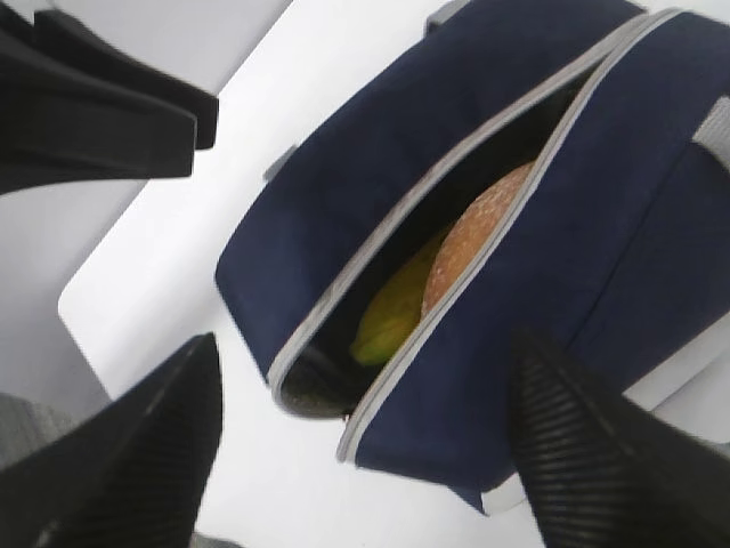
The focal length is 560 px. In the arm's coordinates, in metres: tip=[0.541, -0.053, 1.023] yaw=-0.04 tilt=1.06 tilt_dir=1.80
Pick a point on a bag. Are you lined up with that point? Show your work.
Bag: at (607, 256)
Going straight down, the gripper lands at: (479, 464)
Offset right in the image ≈ 0.058 m
Offset up in the image ≈ 0.057 m
Image right, in the arm's axes = (cos(yaw), sin(yaw)) = (cos(-0.04), sin(-0.04)) = (0.999, -0.040)
Image up, in the arm's axes = (-sin(yaw), cos(yaw)) = (0.040, 0.999)
Move = offset right × image right + offset up × image up = 0.058 × (0.999, -0.040) + 0.057 × (0.040, 0.999) = (0.060, 0.055) m
New position = tip + move = (0.541, -0.053) + (0.060, 0.055) = (0.601, 0.002) m
Distance to move = √(0.060² + 0.055²) = 0.081 m
Lined up (within 0.02 m)? 0.081 ≥ 0.02, so no
